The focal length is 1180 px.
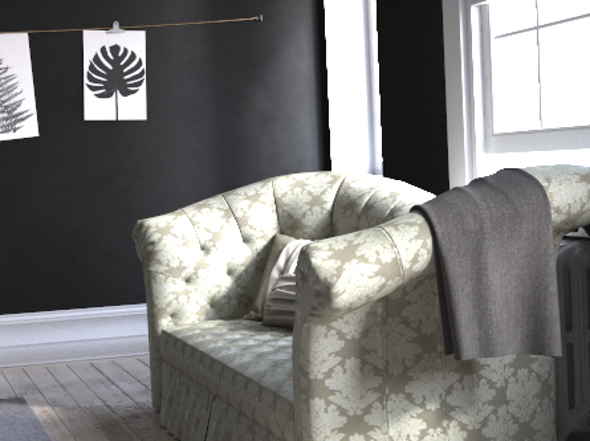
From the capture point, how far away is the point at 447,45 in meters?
5.91

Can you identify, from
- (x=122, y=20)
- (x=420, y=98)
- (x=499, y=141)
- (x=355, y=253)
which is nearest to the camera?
(x=355, y=253)

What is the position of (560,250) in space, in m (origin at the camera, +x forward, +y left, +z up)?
(4.67, -1.03, -0.12)

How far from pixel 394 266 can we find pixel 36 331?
14.4 feet

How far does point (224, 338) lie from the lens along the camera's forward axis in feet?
16.5

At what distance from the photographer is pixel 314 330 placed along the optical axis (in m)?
3.54

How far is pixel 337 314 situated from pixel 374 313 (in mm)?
197

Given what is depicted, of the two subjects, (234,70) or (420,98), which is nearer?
(420,98)

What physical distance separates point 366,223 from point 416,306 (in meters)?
1.91

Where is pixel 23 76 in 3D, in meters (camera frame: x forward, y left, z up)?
(7.26, 1.70, 0.91)

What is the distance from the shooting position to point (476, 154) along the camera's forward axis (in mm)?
5761

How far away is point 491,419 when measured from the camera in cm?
379

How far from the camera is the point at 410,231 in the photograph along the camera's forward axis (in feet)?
11.3

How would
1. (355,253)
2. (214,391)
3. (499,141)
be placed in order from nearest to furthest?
1. (355,253)
2. (214,391)
3. (499,141)

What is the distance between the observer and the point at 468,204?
3510 mm

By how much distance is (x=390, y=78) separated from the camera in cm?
691

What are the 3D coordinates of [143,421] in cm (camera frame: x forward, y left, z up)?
(551, 71, -95)

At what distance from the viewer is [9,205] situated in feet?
23.8

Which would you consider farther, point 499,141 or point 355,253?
point 499,141

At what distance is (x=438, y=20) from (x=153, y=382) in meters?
2.42

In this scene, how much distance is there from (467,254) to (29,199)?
441cm

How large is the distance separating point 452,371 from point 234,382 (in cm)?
97

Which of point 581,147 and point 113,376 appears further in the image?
point 113,376
